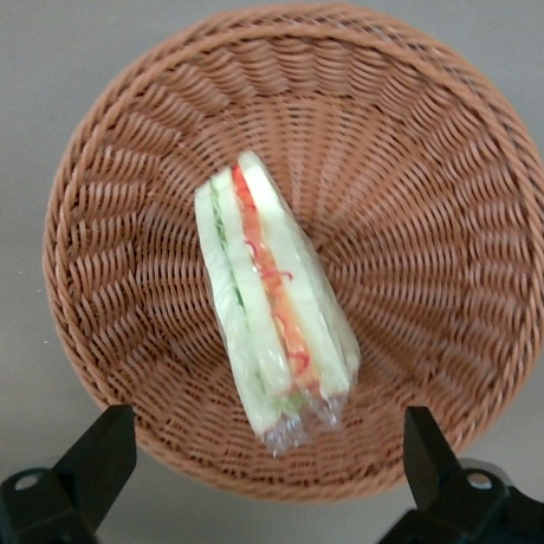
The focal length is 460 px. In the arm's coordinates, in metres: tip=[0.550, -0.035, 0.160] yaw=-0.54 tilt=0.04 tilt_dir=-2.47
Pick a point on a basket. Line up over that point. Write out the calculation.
Basket: pixel (446, 202)
Going straight down, the gripper lands at: (279, 370)
Offset right in the picture ≈ 0.101 m
Offset up in the picture ≈ 0.064 m
Picture right, in the arm's axes = (cos(yaw), sin(yaw)) = (cos(-0.54), sin(-0.54)) = (0.858, -0.514)
Picture up, in the arm's axes = (-sin(yaw), cos(yaw)) = (0.514, 0.858)
Move = offset right × picture right + offset up × picture up = 0.101 × (0.858, -0.514) + 0.064 × (0.514, 0.858) = (0.120, 0.003) m
Target = tip + move = (0.550, -0.035) + (0.120, 0.003) = (0.670, -0.032) m
Length of the move = √(0.120² + 0.003²) = 0.120 m
Lined up before moving (within 0.02 m)? 0.120 ≥ 0.02, so no
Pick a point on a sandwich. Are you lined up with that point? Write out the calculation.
Sandwich: pixel (274, 297)
Going straight down, the gripper lands at: (279, 370)
Offset right in the picture ≈ -0.002 m
Offset up in the picture ≈ 0.025 m
Picture right, in the arm's axes = (cos(yaw), sin(yaw)) = (cos(-0.54), sin(-0.54)) = (0.858, -0.514)
Picture up, in the arm's axes = (-sin(yaw), cos(yaw)) = (0.514, 0.858)
Move = offset right × picture right + offset up × picture up = -0.002 × (0.858, -0.514) + 0.025 × (0.514, 0.858) = (0.011, 0.022) m
Target = tip + move = (0.550, -0.035) + (0.011, 0.022) = (0.561, -0.013) m
Length of the move = √(0.011² + 0.022²) = 0.025 m
Lined up (within 0.02 m)? 0.025 ≥ 0.02, so no
